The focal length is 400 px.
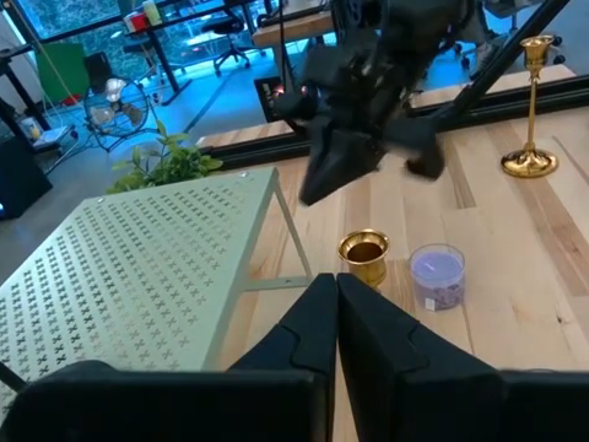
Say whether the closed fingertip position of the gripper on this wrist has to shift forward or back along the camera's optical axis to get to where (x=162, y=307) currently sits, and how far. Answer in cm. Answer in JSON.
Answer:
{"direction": "forward", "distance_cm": 16.3}

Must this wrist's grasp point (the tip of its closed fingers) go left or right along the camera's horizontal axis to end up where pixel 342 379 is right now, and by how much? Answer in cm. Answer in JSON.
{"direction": "right", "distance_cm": 3.3}

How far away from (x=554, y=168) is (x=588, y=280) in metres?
0.198

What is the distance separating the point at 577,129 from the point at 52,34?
4.966 m

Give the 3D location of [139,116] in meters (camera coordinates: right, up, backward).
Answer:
(-1.465, 0.991, -3.778)

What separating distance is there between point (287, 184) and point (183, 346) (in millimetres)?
467

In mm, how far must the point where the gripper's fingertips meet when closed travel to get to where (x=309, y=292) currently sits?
21

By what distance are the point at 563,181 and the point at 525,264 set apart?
0.163m

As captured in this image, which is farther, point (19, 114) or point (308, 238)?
point (19, 114)

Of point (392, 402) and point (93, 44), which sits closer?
point (392, 402)

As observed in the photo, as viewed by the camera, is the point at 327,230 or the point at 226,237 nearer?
the point at 226,237

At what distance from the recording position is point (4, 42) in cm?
394.8

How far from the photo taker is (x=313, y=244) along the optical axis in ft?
1.751

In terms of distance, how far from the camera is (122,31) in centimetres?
426.5

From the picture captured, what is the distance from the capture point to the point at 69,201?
337.4cm

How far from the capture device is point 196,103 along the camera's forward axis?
3.841 metres

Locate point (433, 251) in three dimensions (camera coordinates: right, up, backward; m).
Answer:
(0.145, -0.031, -0.411)

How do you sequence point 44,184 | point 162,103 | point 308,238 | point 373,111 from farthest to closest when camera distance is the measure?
point 162,103 → point 44,184 → point 308,238 → point 373,111

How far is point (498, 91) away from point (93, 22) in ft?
15.352

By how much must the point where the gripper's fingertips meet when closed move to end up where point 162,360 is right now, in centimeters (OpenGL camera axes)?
(-9.0, -6.2, -12.5)

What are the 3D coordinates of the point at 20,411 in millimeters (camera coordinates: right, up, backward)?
(-25, -18, -36)

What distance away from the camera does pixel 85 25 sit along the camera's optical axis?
4199 millimetres

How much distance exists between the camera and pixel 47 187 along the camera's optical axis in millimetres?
3684

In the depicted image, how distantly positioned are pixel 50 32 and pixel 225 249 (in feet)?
16.334

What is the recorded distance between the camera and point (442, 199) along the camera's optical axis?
0.534 meters

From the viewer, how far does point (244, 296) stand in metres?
0.491

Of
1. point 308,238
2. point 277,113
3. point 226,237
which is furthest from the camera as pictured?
point 308,238
